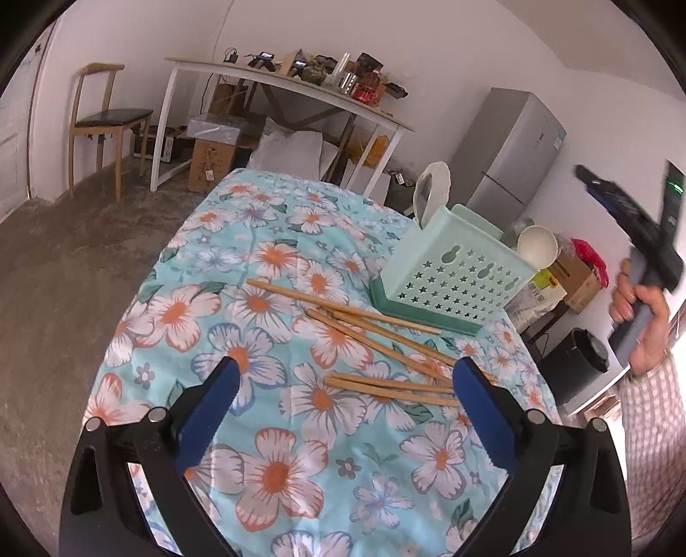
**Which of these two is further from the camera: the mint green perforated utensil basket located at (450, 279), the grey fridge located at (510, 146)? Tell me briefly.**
The grey fridge, I'd say.

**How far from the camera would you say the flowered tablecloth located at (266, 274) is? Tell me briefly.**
0.235 meters.

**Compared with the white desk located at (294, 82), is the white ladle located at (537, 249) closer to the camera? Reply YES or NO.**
YES

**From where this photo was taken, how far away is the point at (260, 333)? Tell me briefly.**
The point at (260, 333) sits about 0.189 meters away.

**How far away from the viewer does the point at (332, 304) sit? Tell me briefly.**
Around 0.237 meters.

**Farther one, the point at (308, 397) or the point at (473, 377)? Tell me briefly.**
That's the point at (308, 397).

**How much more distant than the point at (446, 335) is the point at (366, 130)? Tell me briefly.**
Something like 1.559 meters.

